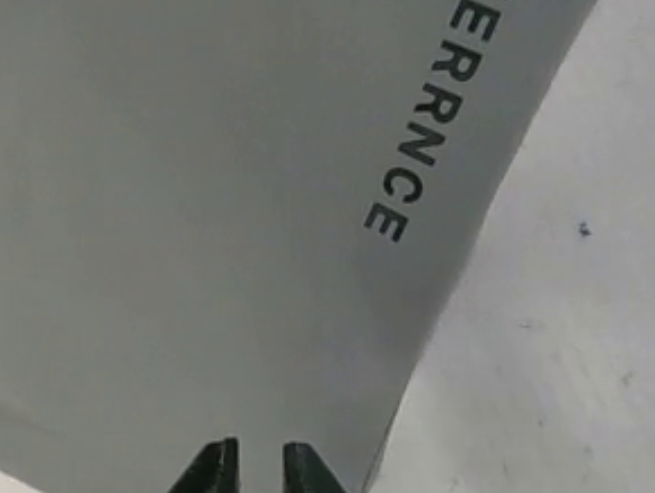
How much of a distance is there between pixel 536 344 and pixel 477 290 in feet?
0.052

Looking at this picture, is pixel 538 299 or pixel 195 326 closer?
pixel 538 299

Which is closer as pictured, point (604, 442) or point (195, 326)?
point (604, 442)

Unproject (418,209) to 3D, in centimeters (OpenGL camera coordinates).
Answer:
(1.8, 0.7, -17.7)

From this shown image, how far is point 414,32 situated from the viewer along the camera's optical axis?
0.546 feet

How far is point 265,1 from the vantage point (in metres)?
0.174

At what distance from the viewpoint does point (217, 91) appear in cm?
18.4

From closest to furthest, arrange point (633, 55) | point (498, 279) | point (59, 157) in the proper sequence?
point (633, 55) < point (498, 279) < point (59, 157)

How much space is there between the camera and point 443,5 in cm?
16.3

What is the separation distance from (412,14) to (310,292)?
61 millimetres

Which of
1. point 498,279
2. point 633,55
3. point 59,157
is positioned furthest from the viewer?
point 59,157

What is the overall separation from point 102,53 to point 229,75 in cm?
3.0

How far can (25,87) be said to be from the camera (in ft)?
0.656

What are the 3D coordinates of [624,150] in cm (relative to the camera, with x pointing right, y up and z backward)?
(5.2, 1.7, -16.1)

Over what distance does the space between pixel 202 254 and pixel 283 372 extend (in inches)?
1.27

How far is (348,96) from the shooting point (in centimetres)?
17.4

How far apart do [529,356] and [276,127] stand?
0.068m

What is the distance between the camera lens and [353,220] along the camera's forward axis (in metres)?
0.183

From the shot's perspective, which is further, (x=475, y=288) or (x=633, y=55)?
(x=475, y=288)

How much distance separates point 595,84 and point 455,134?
26mm

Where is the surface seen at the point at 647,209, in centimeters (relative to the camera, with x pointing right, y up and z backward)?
(5.7, 0.6, -16.3)

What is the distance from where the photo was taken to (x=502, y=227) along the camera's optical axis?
0.173 m

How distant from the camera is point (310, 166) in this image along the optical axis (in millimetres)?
182
